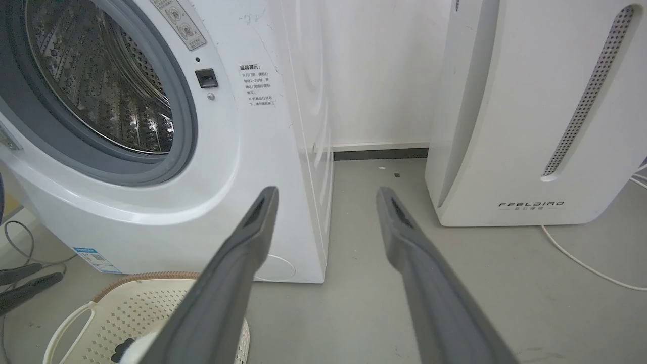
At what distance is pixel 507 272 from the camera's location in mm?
548

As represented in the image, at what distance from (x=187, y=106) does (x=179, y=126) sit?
3.6 centimetres

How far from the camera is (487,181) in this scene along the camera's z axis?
528 millimetres

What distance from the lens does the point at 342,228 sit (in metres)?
0.707

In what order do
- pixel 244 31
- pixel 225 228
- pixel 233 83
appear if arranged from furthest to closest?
pixel 225 228 > pixel 233 83 > pixel 244 31

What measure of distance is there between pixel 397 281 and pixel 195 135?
50.9 cm

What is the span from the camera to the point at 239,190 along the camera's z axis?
0.387 meters

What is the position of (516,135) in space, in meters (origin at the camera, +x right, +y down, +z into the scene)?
(0.356, -0.082, 0.445)

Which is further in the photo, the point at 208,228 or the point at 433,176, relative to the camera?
the point at 433,176

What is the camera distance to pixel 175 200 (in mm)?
448

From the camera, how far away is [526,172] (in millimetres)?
498

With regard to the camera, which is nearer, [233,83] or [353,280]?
[233,83]

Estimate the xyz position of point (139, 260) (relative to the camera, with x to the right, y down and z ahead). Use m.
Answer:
(-0.427, 0.188, 0.572)

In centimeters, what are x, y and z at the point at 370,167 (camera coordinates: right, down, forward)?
(17.9, -4.9, 91.5)

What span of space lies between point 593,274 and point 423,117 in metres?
0.569

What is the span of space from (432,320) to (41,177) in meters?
0.667

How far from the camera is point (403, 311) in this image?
0.518 metres

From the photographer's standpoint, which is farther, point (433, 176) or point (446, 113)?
point (433, 176)

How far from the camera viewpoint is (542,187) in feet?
1.705

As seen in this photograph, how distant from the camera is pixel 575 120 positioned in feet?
1.354

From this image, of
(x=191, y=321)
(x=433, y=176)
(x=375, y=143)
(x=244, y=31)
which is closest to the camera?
(x=191, y=321)

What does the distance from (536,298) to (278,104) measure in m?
0.630

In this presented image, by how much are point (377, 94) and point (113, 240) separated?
781 millimetres
